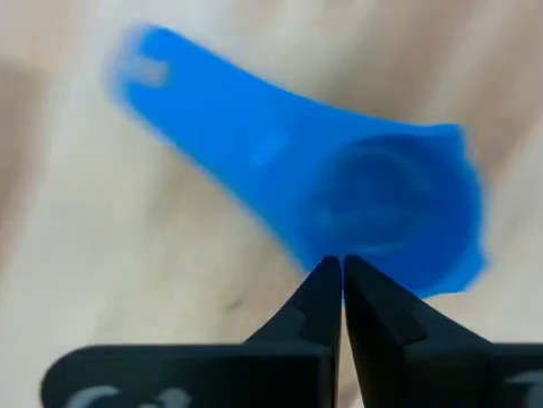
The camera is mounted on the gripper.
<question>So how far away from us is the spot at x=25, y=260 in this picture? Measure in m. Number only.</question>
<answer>0.161</answer>
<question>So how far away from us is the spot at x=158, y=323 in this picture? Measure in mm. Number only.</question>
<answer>167</answer>
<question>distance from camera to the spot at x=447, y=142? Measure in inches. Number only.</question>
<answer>5.4</answer>
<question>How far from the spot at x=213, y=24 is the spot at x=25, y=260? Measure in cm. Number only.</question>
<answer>12.3</answer>
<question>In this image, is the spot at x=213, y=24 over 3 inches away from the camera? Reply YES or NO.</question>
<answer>YES</answer>
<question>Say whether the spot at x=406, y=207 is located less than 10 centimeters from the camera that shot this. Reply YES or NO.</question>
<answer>NO</answer>
